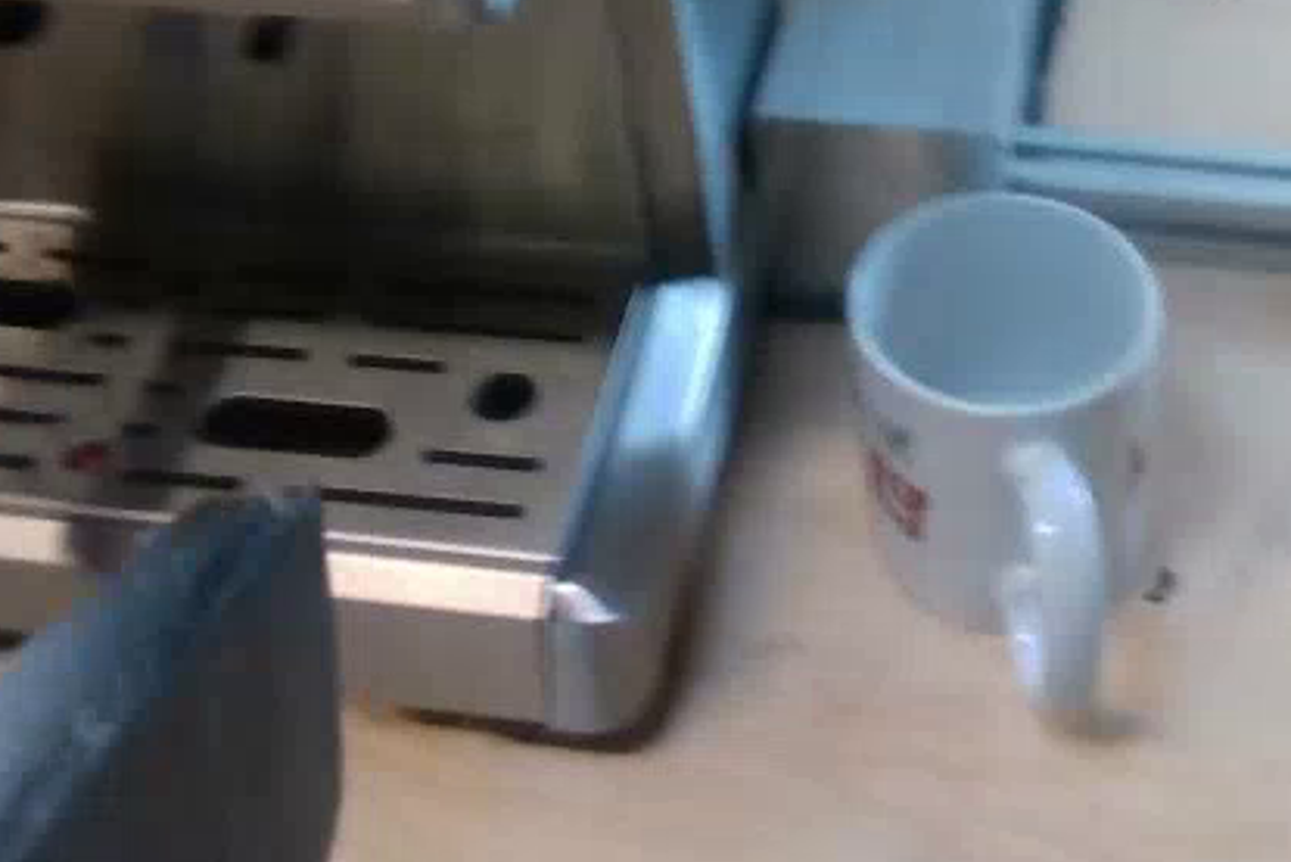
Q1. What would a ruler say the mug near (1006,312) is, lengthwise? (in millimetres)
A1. 121 millimetres

